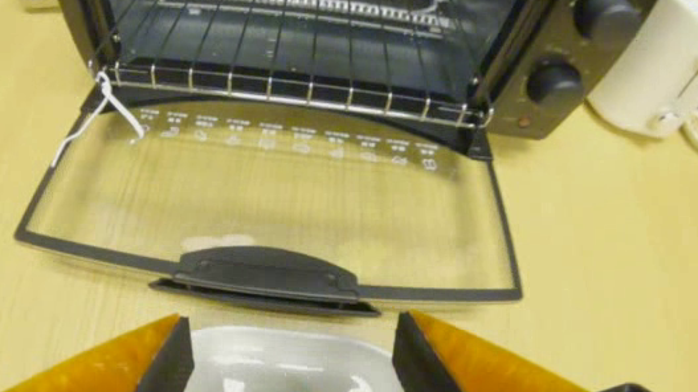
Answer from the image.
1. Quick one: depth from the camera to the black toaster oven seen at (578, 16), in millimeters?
184 mm
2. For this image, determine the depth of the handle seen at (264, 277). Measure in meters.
0.178 m
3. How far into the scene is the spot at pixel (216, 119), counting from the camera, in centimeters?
27.2 cm
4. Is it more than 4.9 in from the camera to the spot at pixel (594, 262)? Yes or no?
Yes
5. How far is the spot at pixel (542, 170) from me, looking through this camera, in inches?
11.9 in
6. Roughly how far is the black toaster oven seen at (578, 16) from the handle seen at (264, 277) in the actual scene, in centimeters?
21.2 cm
